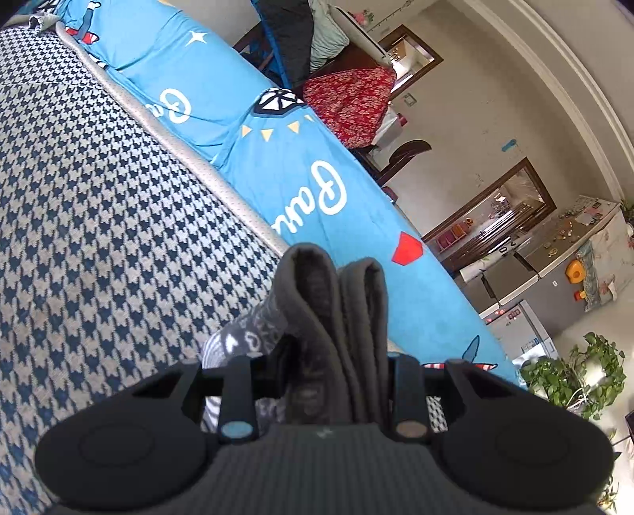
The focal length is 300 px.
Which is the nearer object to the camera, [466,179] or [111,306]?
[111,306]

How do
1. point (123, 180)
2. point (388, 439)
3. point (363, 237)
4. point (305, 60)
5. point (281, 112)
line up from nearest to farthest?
point (388, 439)
point (123, 180)
point (281, 112)
point (363, 237)
point (305, 60)

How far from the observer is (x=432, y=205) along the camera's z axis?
372.8cm

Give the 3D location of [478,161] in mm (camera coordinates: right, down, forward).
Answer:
(2059, -1493, 3350)

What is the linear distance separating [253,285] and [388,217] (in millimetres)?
253

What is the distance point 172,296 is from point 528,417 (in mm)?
306

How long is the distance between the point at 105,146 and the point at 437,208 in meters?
3.96

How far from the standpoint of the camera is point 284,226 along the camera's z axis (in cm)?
47.1

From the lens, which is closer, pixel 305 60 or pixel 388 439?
pixel 388 439

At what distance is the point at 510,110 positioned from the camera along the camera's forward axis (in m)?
2.94

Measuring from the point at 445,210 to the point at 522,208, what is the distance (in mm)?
1392

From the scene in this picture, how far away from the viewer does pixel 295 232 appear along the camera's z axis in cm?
47.5

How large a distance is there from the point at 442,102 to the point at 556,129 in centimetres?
172.2

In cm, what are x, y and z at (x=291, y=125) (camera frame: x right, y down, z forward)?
(-5.0, -23.2, 42.1)

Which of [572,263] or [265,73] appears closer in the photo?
[265,73]

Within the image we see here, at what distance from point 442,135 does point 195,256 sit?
394.2cm

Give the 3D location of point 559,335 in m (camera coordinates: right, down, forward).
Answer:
(1.806, 0.475, 1.692)

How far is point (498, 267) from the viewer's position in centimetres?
220.0

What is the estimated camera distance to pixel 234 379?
8.1 centimetres

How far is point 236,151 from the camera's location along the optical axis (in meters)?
0.42

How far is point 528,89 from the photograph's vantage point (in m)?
2.69

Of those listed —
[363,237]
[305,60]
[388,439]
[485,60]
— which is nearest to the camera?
[388,439]

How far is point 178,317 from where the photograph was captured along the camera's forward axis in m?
0.27
